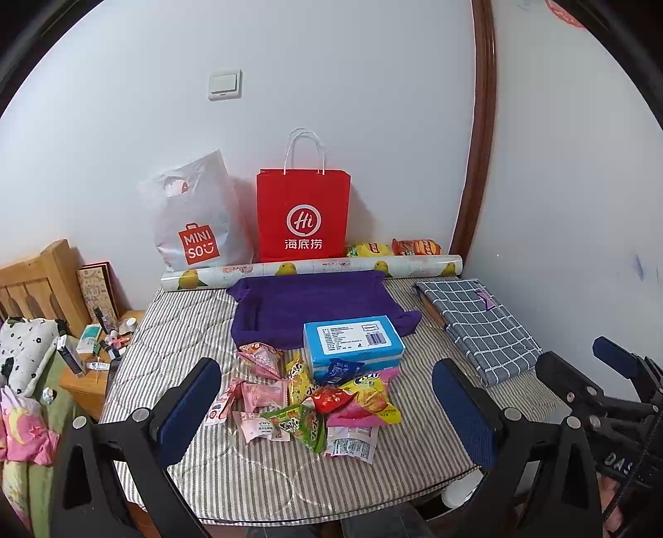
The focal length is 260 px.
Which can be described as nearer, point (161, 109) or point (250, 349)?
point (250, 349)

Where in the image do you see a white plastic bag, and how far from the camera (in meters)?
[194, 219], 0.520 meters

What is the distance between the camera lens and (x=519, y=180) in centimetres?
55.4

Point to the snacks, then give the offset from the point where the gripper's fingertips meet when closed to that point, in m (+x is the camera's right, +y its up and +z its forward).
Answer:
(314, 397), offset (-0.017, -0.119, 0.199)

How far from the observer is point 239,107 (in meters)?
0.518

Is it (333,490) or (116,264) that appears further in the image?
(116,264)

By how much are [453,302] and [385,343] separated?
27.7cm

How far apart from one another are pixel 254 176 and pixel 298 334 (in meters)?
0.455

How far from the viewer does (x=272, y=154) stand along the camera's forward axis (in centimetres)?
61.1

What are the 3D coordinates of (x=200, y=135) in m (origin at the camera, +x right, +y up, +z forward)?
(-0.340, 0.406, 0.534)

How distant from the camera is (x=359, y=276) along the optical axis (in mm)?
651

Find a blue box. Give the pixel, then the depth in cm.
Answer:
(352, 343), 40.3 cm

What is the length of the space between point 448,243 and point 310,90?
72.1 centimetres

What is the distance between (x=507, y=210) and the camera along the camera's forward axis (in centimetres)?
62.8

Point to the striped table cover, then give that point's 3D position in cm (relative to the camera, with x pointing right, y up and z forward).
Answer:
(257, 475), at (-9.0, -24.5, 25.4)

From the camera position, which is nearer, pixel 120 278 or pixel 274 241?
pixel 274 241

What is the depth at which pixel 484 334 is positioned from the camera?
484 mm

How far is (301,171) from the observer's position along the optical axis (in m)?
0.631

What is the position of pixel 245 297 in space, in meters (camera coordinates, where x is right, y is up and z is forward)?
(-0.172, -0.022, 0.514)

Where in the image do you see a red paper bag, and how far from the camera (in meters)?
[302, 219], 0.614 meters

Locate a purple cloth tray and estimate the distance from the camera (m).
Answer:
(314, 304), 0.580 m

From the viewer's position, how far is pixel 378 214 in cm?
77.7

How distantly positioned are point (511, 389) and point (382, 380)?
0.984 feet
